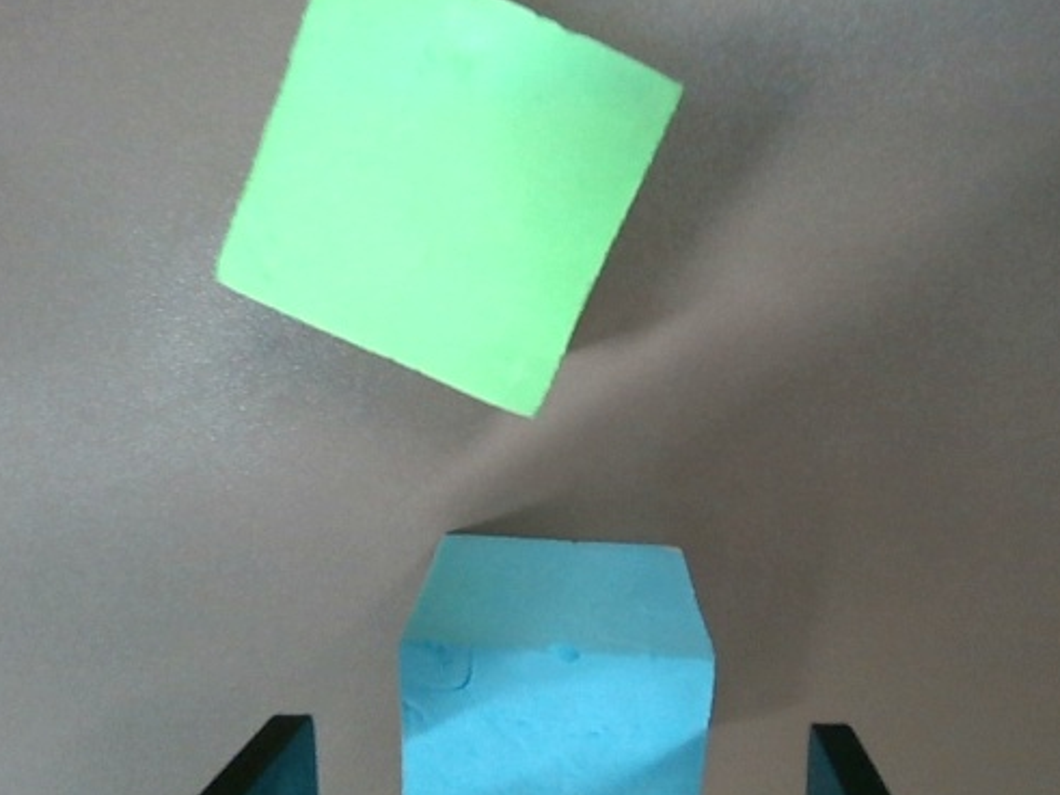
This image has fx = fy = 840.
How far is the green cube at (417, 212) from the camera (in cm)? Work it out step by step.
True size ≈ 6.0 cm
Edges: (357, 345), (513, 3)
Apparent size = √((513 - 357)² + (345 - 3)²) = 376 px
Depth = focal length · true size / apparent size = 840 · 6.0 / 376 = 13.4 cm
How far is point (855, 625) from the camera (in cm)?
22.5
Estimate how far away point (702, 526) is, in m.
0.217
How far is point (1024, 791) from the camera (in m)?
0.241
